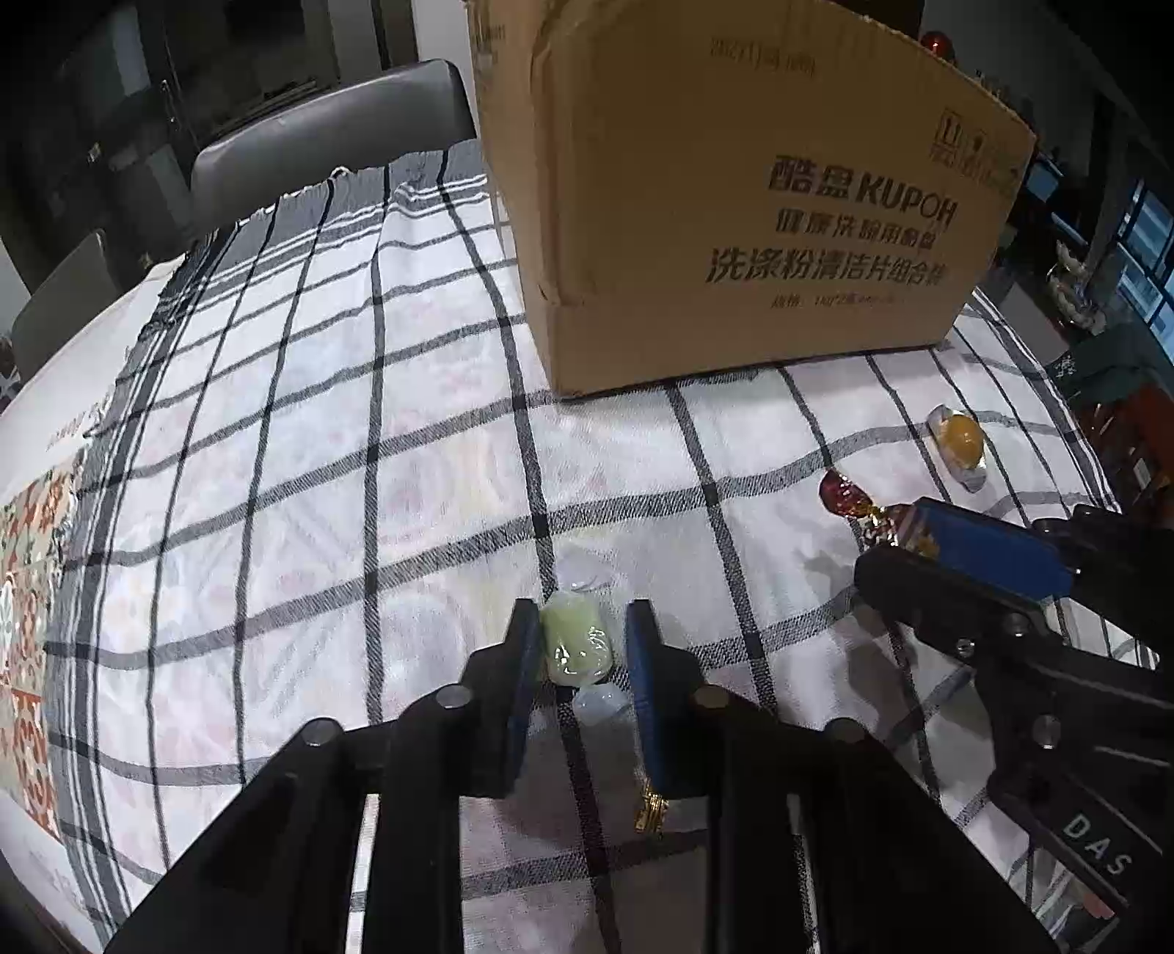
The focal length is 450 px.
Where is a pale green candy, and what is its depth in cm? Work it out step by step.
Pixel: (577, 641)
Endpoints: (571, 591), (582, 686)
Size in the image = sqrt((582 - 571)^2 + (686 - 591)^2) = 96 px
True size ≈ 2.8 cm
Distance = focal length * true size / size in the image = 450 * 2.8 / 96 = 13.1 cm
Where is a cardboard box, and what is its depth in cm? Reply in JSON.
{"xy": [727, 183], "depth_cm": 9.9}
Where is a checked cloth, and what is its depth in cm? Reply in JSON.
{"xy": [336, 461], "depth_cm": 16.2}
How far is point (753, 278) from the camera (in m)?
0.133
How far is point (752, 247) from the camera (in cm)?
12.1
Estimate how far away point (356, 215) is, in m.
0.278
